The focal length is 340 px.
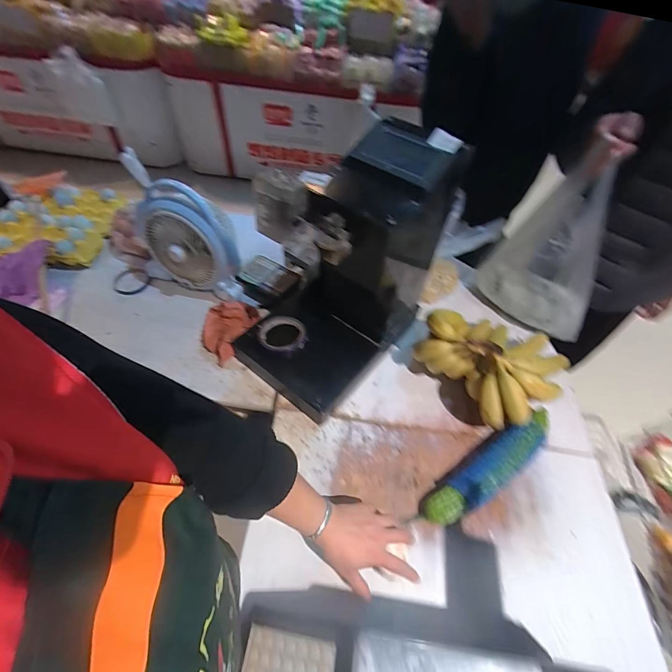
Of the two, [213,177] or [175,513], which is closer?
[175,513]

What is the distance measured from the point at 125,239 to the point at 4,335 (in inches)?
31.62

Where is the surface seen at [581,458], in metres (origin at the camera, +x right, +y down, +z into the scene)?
(0.454, 0.227, 0.639)

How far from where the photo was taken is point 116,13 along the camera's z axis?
188.4 centimetres

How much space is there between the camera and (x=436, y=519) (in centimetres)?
55.2

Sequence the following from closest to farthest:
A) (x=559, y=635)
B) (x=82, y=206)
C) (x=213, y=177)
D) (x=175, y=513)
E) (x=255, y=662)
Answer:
1. (x=175, y=513)
2. (x=255, y=662)
3. (x=559, y=635)
4. (x=82, y=206)
5. (x=213, y=177)

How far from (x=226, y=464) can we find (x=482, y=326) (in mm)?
648

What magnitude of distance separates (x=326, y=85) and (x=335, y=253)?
185.8 centimetres

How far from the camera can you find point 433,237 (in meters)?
0.769

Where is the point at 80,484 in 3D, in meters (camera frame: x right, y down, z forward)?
(-0.141, 0.082, 0.191)

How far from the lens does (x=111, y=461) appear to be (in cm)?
20.9

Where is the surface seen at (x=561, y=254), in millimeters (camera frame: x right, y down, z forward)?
(436, -156, 665)

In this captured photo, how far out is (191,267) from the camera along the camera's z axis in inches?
30.91

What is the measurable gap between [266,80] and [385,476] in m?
2.175

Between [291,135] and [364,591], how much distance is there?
2.453 metres

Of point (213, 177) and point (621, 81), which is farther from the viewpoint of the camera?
point (213, 177)

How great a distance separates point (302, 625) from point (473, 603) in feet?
0.873

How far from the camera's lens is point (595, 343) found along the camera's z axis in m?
1.103

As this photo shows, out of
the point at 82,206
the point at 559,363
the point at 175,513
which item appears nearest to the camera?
the point at 175,513

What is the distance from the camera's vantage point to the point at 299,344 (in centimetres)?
69.8

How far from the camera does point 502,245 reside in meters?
0.783

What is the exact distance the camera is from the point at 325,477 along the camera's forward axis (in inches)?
24.05

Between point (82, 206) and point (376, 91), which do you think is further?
point (376, 91)
